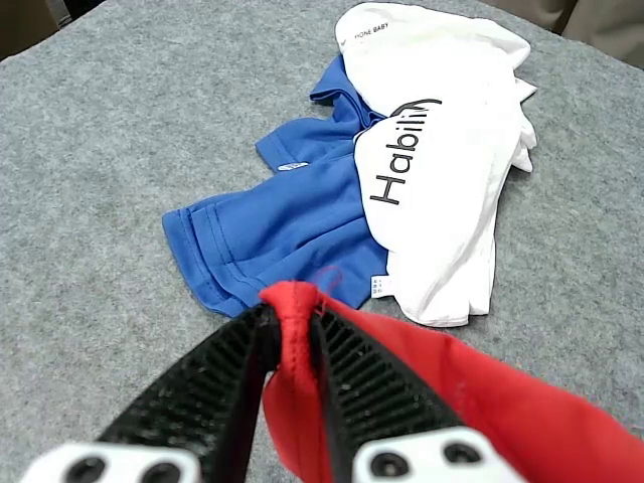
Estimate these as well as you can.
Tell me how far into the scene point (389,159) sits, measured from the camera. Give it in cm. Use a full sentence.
Looking through the camera, point (389,159) is about 29.6 cm away.
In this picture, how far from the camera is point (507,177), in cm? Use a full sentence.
The depth of point (507,177) is 34.2 cm.
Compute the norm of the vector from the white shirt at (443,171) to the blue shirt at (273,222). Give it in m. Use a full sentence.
The real-world distance between the white shirt at (443,171) and the blue shirt at (273,222) is approximately 0.114 m.
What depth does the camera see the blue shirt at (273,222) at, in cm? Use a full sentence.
The blue shirt at (273,222) appears at a camera distance of 30.5 cm.
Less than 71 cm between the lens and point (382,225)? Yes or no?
yes
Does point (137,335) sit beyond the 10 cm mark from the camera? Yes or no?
yes
